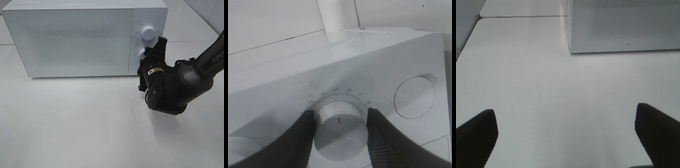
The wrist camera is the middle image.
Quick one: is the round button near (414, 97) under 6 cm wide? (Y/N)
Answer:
Y
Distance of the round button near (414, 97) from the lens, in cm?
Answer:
The round button near (414, 97) sits about 13.7 cm away.
